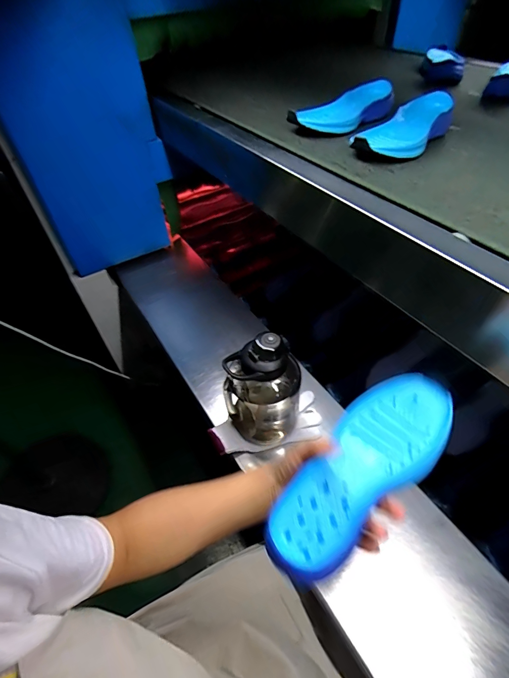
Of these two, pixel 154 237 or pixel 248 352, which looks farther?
pixel 154 237

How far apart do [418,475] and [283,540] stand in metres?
0.14

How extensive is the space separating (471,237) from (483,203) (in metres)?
0.09

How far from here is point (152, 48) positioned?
30.14 inches

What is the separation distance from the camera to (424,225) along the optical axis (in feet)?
1.39

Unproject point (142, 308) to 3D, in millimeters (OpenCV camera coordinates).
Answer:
(-262, -70, 843)

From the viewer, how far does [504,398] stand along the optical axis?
2.193 ft

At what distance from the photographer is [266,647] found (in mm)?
443

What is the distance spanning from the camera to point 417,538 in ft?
1.80

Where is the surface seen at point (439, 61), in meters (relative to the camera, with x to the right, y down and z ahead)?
(0.418, -0.628, 0.814)

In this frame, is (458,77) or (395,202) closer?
(395,202)

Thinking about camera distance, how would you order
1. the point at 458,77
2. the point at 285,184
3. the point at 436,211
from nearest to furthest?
the point at 436,211 → the point at 458,77 → the point at 285,184

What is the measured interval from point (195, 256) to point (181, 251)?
0.06 metres

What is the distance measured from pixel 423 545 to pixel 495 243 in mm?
442

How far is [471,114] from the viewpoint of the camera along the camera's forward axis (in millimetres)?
671

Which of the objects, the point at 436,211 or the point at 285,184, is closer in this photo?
the point at 436,211

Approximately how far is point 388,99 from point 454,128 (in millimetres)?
132

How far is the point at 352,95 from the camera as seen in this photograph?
0.68 m

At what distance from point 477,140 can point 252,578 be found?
31.17 inches

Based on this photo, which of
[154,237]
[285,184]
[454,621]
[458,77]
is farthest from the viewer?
[285,184]

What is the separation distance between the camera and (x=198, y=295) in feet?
3.15

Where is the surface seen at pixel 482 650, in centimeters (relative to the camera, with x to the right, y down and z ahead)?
(29.7, 40.6, 46.9)

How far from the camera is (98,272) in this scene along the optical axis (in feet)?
3.00
